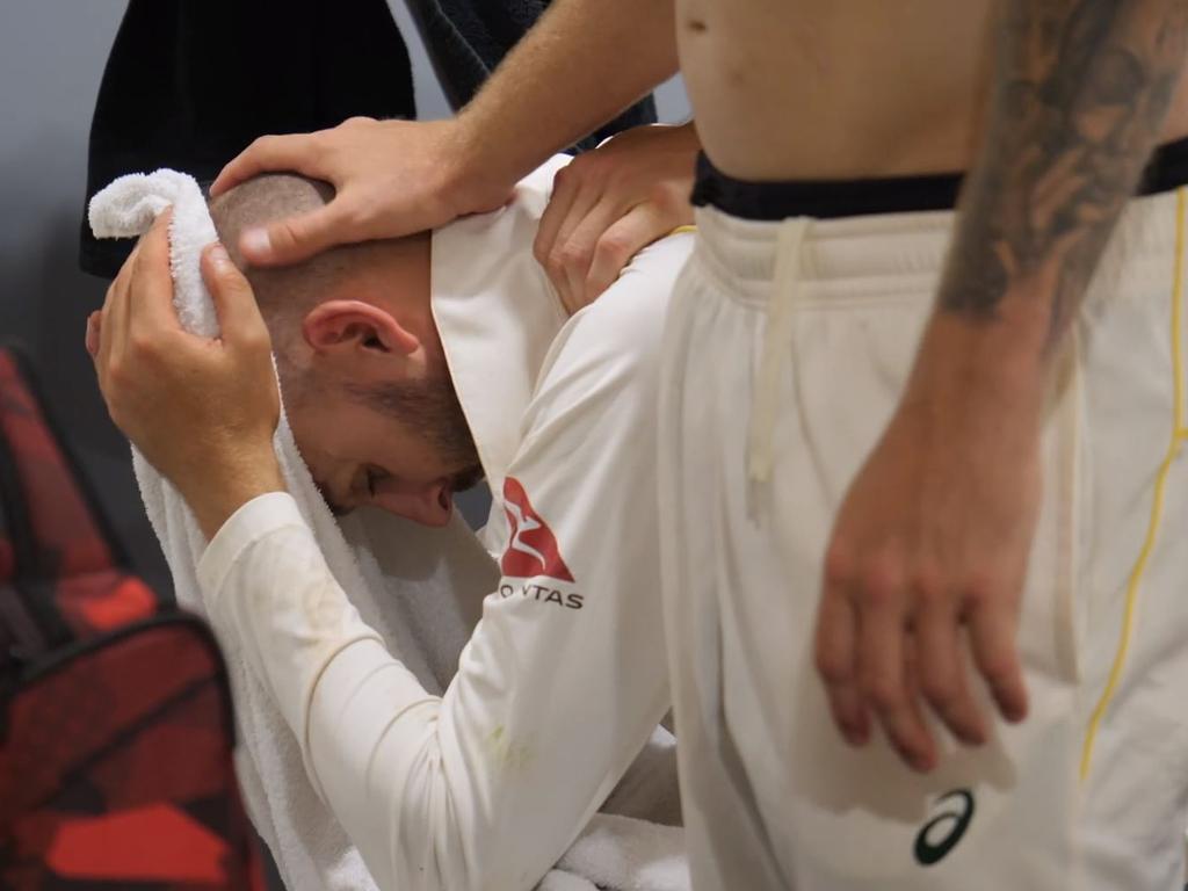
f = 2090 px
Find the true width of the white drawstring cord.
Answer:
0.4 in.
